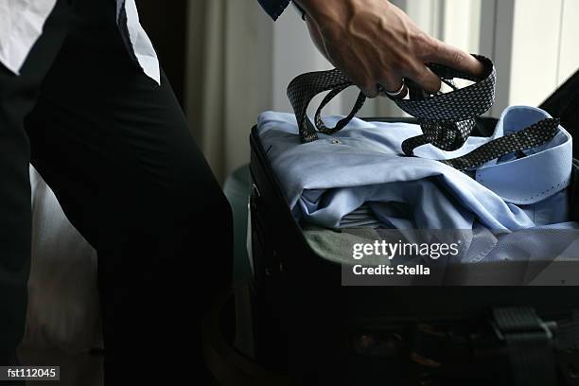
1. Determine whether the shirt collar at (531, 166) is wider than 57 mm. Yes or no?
Yes
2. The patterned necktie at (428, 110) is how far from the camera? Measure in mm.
1527 mm
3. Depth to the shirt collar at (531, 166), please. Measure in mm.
1499 mm
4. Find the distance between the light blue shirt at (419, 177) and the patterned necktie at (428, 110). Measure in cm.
14.2 cm
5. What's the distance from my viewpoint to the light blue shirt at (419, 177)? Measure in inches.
55.9 in
